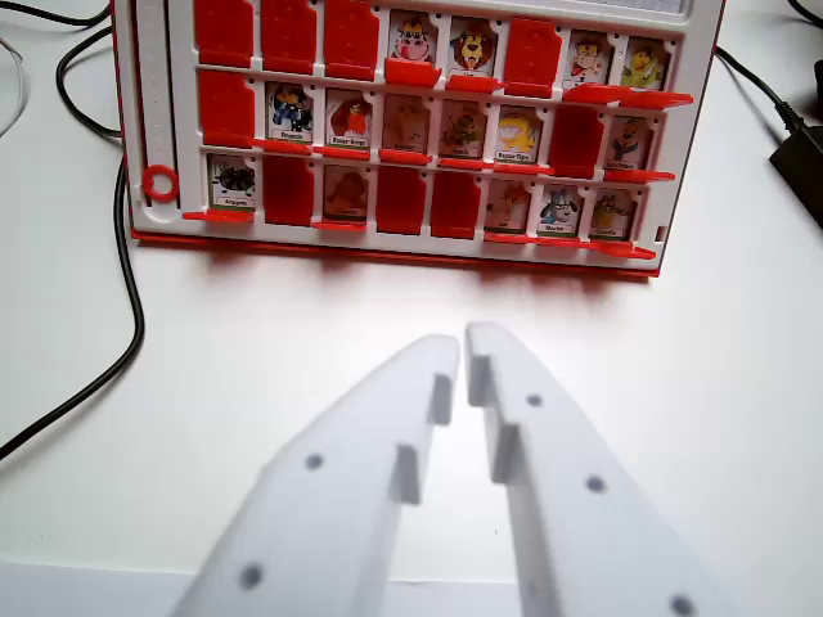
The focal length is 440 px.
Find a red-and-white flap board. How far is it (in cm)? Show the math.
Position in the image: (409, 129)
Edge pixels: (126, 137), (692, 137)
Apparent size = 692 - 126 = 566 px
Physical size ≈ 30.5 cm
Depth = focal length × physical size / apparent size = 440 × 30.5 / 566 = 23.7 cm
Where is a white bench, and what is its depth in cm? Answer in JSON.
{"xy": [720, 373], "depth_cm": 25.0}
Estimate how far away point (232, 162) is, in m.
0.247
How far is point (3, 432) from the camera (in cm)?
20.4
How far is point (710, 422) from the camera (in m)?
0.235
